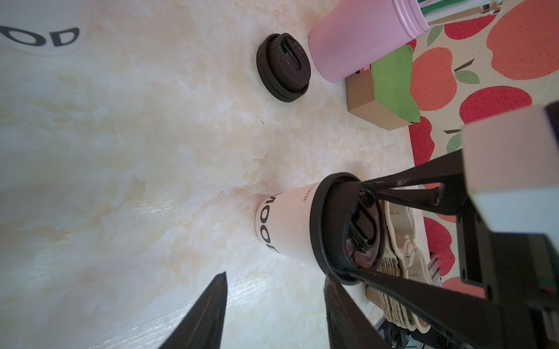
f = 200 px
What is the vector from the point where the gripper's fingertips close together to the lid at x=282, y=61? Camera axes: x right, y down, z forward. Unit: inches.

(0.4, -7.4, 6.6)

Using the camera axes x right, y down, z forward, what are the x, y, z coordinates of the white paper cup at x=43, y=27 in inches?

(-5.7, -3.3, 4.8)

